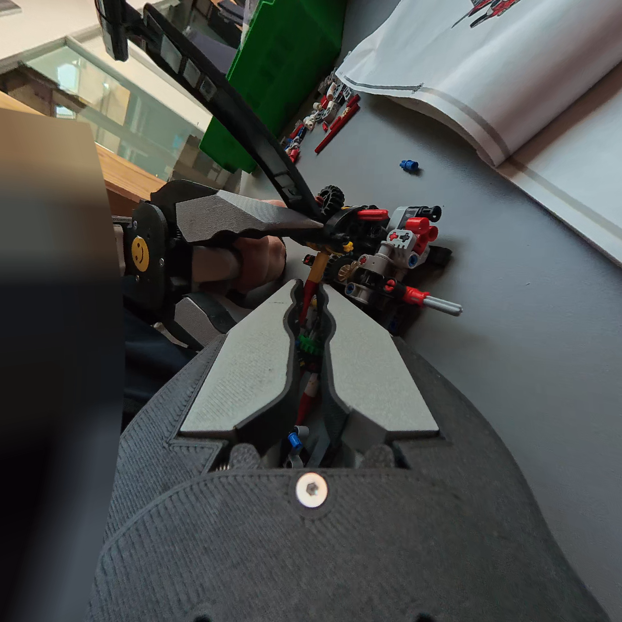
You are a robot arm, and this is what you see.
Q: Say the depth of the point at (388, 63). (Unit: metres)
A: The distance from the camera to the point at (388, 63) is 0.199 m.
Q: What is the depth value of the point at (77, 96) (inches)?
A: The distance between the lens and the point at (77, 96) is 121.6 in.
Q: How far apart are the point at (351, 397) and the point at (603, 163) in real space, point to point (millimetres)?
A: The 3D distance between the point at (351, 397) and the point at (603, 163) comes to 118 mm.
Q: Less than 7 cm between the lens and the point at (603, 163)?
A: No
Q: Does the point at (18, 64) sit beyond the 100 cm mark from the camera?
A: Yes
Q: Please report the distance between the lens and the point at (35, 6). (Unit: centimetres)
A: In this image, the depth of the point at (35, 6) is roughly 299.0 cm.
